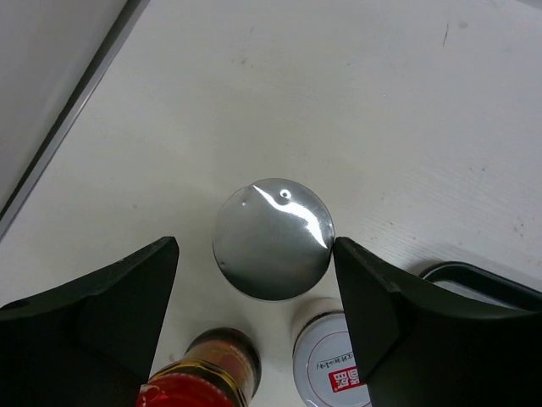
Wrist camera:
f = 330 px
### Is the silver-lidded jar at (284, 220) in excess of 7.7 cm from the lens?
Yes.

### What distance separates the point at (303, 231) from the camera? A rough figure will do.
Approx. 15 cm.

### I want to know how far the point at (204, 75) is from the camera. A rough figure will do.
Approx. 33 cm.

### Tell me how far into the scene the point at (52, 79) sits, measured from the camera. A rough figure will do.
Approx. 36 cm.

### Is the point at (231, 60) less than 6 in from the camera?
No.

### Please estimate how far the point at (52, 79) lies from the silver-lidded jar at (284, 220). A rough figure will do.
Approx. 35 cm.

